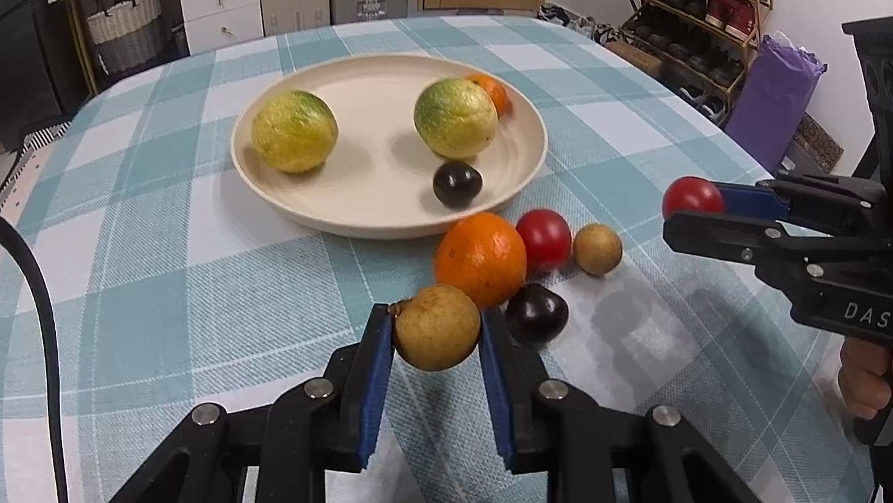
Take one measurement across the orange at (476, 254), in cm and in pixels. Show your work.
True size ≈ 4.4 cm
Edge pixels: (445, 234), (522, 283)
Apparent size = √((522 - 445)² + (283 - 234)²) = 91 px
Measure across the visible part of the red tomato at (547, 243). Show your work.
True size ≈ 3.4 cm
Edge pixels: (536, 209), (556, 268)
Apparent size = √((556 - 536)² + (268 - 209)²) = 62 px
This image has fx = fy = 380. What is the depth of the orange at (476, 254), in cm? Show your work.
Depth = focal length · true size / apparent size = 380 · 4.4 / 91 = 18.4 cm
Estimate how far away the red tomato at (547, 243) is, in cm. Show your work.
Depth = focal length · true size / apparent size = 380 · 3.4 / 62 = 20.8 cm
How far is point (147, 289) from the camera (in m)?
0.167
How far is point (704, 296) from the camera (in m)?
0.189
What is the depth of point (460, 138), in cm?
24.6
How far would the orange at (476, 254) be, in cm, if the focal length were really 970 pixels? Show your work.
Depth = focal length · true size / apparent size = 970 · 4.4 / 91 = 46.9 cm
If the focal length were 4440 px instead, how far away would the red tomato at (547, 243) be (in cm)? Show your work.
Depth = focal length · true size / apparent size = 4440 · 3.4 / 62 = 243.5 cm
